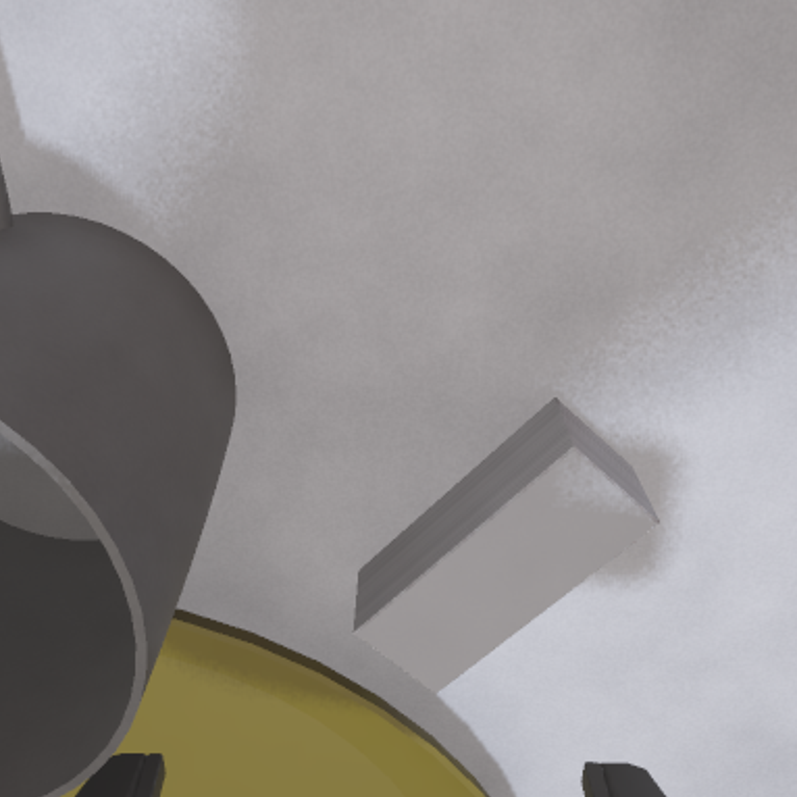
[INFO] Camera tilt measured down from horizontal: 65°
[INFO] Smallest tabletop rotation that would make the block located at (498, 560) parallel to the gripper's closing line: 48°
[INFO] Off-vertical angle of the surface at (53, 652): 2°
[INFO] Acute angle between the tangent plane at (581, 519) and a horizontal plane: 0°
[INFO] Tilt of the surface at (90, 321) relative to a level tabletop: 88°
